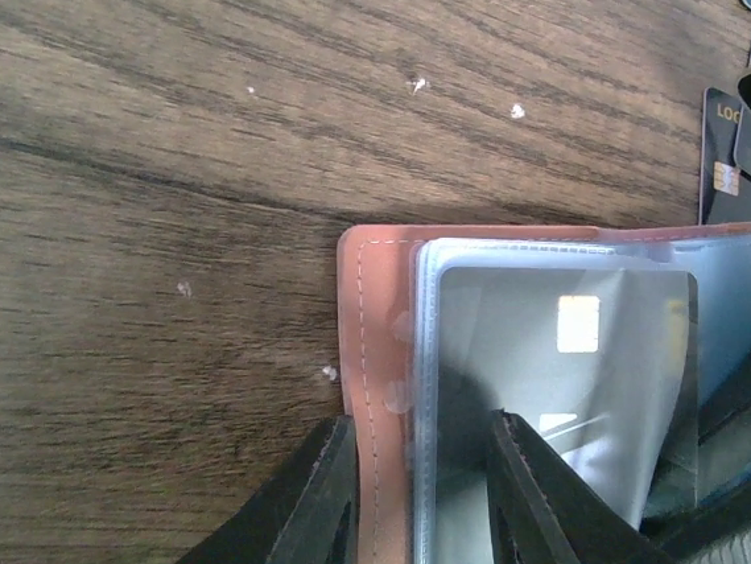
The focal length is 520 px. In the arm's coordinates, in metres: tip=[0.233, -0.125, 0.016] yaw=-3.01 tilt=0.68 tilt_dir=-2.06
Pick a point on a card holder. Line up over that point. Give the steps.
Card holder: at (375, 333)
Going straight down, the gripper lands at: (423, 446)
Error right in the picture ≈ -0.007 m
Error up in the picture ≈ 0.020 m
Picture right, in the arm's axes = (cos(yaw), sin(yaw)) = (cos(-3.01), sin(-3.01)) = (-0.991, -0.131)
Picture up, in the arm's axes = (-sin(yaw), cos(yaw)) = (0.131, -0.991)
Move = error right × picture right + error up × picture up = -0.007 × (-0.991, -0.131) + 0.020 × (0.131, -0.991) = (0.010, -0.019) m
Target = tip + move = (0.233, -0.125) + (0.010, -0.019) = (0.243, -0.144) m
Distance to move = √(0.010² + (-0.019)²) = 0.021 m
Lined up before the move (within 0.02 m)? 0.021 ≥ 0.02, so no
